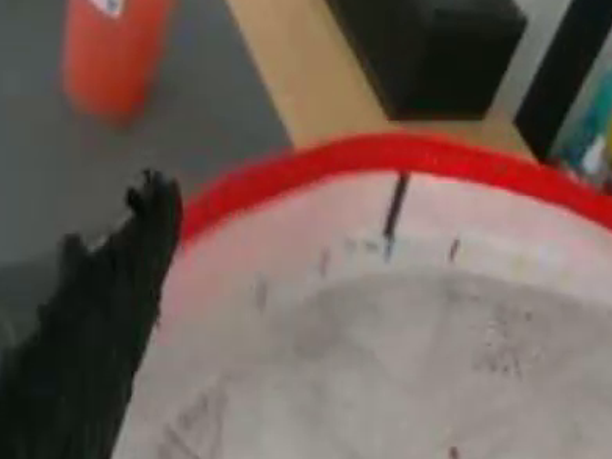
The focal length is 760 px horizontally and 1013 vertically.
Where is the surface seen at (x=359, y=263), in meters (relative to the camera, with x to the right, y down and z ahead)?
(0.013, 0.006, 0.182)

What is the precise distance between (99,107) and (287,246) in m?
0.413

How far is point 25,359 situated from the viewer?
0.086 meters

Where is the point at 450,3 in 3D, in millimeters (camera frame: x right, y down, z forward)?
(128, -150, 659)

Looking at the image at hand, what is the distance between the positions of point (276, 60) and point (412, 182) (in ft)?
1.698

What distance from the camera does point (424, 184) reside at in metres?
0.176

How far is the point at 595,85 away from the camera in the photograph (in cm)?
100.3

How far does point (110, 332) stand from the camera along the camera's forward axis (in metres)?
0.105

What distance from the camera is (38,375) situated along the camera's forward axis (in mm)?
89

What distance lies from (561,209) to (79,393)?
124 millimetres

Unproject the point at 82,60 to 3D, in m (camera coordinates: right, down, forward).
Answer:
(-0.148, -0.086, 0.542)

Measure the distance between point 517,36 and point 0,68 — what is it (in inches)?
17.17

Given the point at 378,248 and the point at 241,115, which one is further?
the point at 241,115

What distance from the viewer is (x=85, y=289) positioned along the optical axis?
0.098 meters

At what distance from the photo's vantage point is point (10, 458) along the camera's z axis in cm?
8.3

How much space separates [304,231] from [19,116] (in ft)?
1.356

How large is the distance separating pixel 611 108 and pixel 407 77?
16.04 inches

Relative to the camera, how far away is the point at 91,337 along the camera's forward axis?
99mm

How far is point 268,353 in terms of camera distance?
183 millimetres
